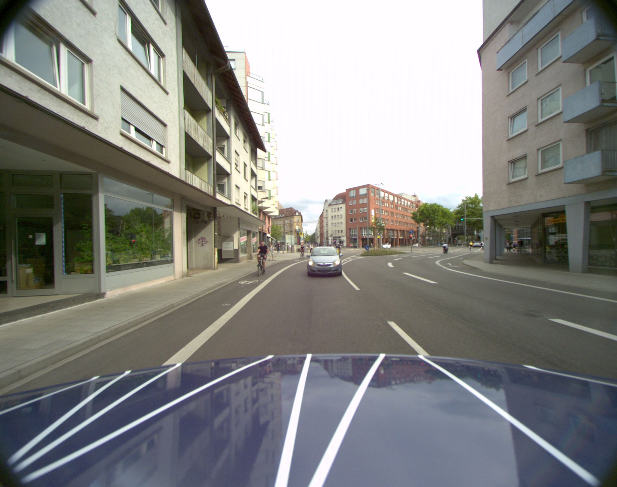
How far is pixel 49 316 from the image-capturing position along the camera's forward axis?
4642 millimetres

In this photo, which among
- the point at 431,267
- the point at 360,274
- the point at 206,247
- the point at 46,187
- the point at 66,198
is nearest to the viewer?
the point at 66,198

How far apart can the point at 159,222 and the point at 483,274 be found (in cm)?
1586

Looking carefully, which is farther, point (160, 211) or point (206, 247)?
point (206, 247)

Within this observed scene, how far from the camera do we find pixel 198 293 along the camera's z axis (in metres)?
7.40

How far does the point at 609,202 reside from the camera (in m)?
10.8

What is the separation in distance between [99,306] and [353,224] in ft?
256

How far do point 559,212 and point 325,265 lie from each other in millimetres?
15494

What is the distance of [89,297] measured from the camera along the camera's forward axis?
5.72 meters

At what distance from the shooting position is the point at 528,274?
36.1 ft

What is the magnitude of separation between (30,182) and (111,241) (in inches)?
97.5

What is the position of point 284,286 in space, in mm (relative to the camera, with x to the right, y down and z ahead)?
(-1010, 1623, 8740)

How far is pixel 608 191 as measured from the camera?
9.28 m

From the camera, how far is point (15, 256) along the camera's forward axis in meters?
5.48

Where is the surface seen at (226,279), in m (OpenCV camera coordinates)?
(-4.12, 1.64, 10.66)

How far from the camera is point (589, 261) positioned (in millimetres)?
12317

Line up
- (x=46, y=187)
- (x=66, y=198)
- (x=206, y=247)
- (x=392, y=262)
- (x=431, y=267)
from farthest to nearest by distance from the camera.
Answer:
(x=392, y=262) → (x=431, y=267) → (x=206, y=247) → (x=46, y=187) → (x=66, y=198)

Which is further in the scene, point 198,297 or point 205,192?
point 205,192

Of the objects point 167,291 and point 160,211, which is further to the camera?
point 160,211

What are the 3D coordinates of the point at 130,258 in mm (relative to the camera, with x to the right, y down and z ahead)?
(-5849, 410, 7083)

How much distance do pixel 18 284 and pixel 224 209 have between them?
27.9 feet

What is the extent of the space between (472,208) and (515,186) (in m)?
73.9

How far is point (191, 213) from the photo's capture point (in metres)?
12.5
